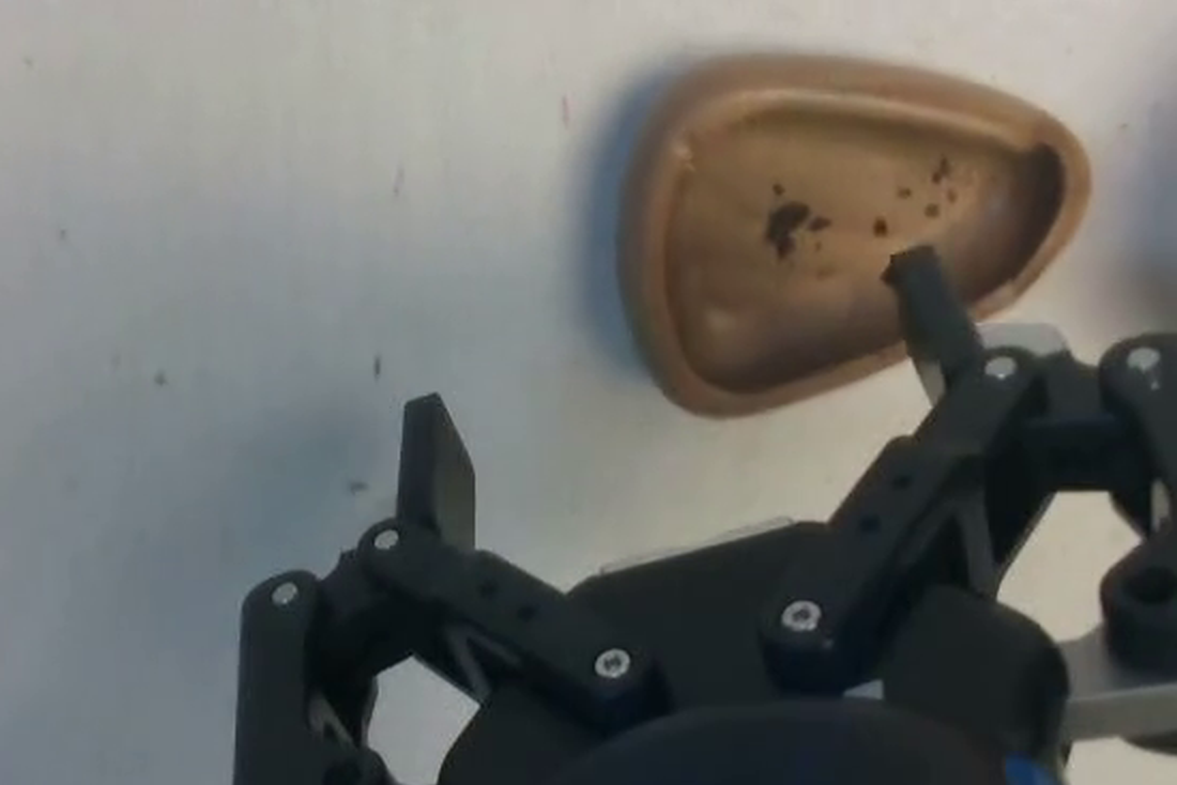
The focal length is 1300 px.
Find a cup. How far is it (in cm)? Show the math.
Pixel: (835, 223)
Edge pixels: (623, 235), (1073, 235)
Size in the image = 1073 - 623 = 450 px
Physical size ≈ 9.8 cm
Depth = focal length × physical size / size in the image = 1300 × 9.8 / 450 = 28.3 cm
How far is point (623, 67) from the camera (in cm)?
26.4
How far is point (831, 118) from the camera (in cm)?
26.2
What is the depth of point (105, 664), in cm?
34.3
